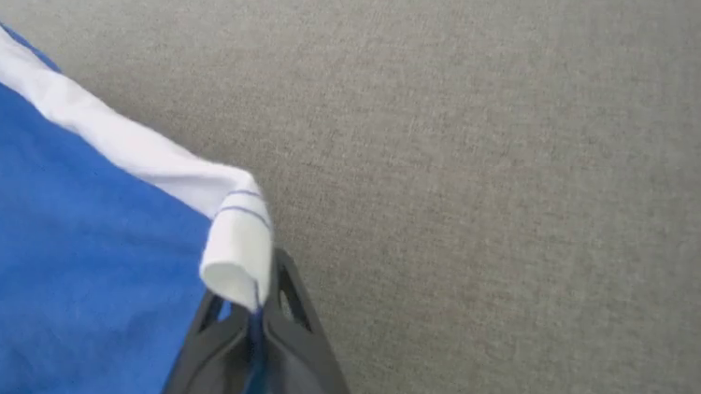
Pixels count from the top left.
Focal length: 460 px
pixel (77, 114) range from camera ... 131 mm
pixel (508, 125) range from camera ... 239 mm
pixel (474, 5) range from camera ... 304 mm
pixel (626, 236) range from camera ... 204 mm
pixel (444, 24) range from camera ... 291 mm
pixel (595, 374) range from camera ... 175 mm
